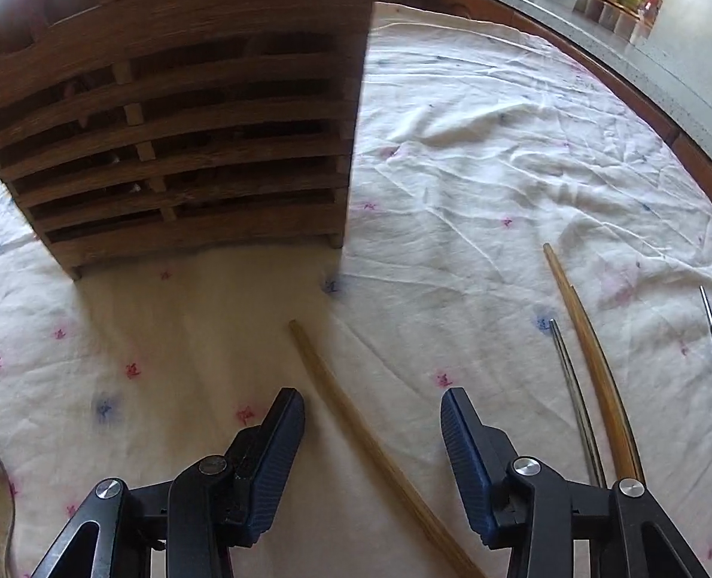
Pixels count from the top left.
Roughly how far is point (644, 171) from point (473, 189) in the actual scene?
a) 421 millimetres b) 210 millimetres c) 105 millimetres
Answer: b) 210 millimetres
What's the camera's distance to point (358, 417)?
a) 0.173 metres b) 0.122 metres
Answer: b) 0.122 metres
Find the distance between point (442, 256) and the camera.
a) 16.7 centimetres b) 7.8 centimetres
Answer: a) 16.7 centimetres
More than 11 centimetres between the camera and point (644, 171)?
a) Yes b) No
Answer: a) Yes
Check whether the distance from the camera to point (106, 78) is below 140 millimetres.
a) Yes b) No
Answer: a) Yes
